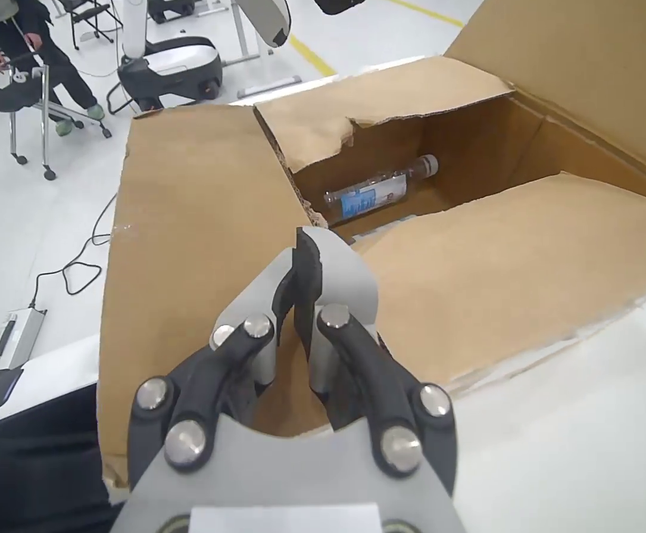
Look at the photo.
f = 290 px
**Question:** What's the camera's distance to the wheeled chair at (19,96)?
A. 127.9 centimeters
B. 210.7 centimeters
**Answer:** A

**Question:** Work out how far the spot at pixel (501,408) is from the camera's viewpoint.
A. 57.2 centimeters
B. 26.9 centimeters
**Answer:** B

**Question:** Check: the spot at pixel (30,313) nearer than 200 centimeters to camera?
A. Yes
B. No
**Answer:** A

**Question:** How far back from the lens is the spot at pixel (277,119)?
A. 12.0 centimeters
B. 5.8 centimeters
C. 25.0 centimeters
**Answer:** C

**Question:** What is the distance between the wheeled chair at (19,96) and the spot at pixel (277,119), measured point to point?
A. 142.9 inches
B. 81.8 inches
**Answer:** B

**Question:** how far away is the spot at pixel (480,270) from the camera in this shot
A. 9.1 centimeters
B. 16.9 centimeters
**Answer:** B

